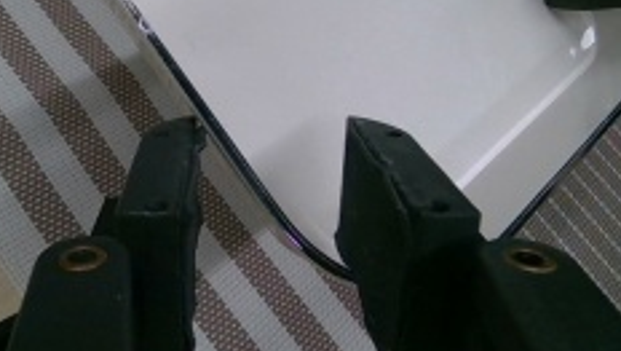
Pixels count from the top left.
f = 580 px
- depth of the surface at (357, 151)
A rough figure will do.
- 0.09 m
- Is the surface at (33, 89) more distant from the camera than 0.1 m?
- yes
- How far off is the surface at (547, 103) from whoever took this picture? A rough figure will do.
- 0.16 m
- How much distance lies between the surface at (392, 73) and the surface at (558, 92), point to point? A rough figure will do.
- 0.05 m
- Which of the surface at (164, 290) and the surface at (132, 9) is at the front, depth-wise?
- the surface at (164, 290)
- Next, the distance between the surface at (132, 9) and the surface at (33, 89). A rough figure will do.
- 0.11 m
